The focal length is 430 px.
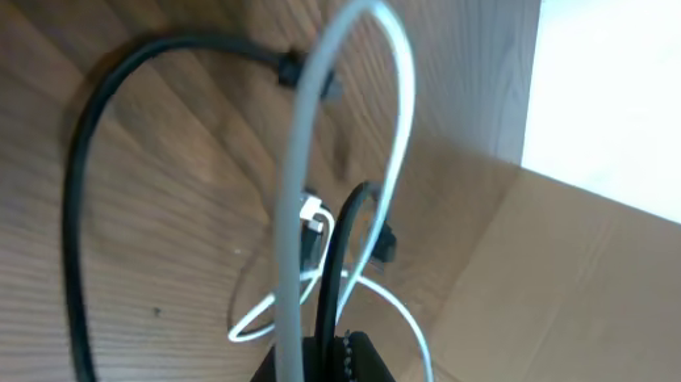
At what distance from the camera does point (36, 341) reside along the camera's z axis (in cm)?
13.6

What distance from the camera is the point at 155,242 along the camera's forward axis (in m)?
0.161

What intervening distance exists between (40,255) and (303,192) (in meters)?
0.129

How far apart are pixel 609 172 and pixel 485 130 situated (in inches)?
12.98

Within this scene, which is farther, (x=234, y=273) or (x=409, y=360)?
(x=409, y=360)

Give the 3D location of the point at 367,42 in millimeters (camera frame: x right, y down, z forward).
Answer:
(14, -76, 223)

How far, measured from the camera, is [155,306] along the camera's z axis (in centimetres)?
17.6

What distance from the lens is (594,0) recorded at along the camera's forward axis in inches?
17.04

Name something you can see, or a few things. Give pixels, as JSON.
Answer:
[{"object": "thin black strand", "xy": [341, 250]}, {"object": "white cable", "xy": [405, 88]}]

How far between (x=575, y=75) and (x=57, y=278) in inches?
22.97

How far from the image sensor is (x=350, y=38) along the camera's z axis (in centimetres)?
21.0

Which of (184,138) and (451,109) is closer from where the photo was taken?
(184,138)

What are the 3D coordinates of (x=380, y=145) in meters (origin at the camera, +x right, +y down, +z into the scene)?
(0.026, -0.030, 0.287)

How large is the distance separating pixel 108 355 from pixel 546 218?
792mm

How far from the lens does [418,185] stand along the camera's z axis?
1.271 ft

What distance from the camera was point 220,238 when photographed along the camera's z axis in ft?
0.627

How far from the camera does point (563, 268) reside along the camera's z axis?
2.486ft

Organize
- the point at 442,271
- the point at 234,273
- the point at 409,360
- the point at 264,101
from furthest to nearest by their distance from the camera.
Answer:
the point at 409,360, the point at 442,271, the point at 234,273, the point at 264,101
